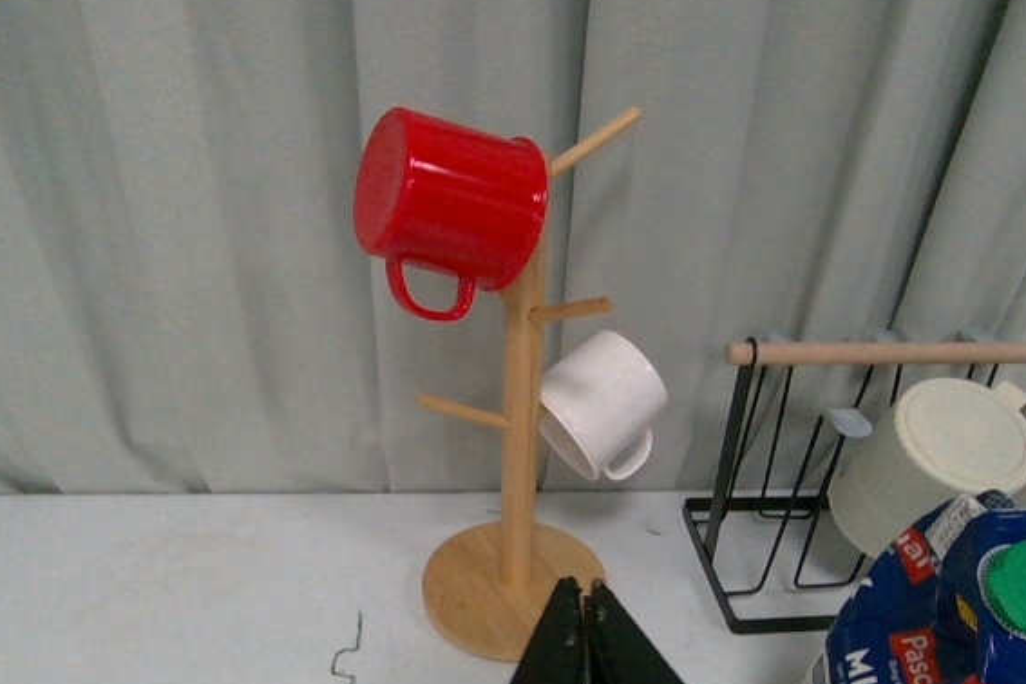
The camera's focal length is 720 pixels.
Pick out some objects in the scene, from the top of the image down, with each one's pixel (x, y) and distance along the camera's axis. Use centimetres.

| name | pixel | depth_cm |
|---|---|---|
| red mug | [467, 203] | 31.5 |
| white mug | [601, 400] | 42.2 |
| wooden mug tree | [487, 587] | 48.6 |

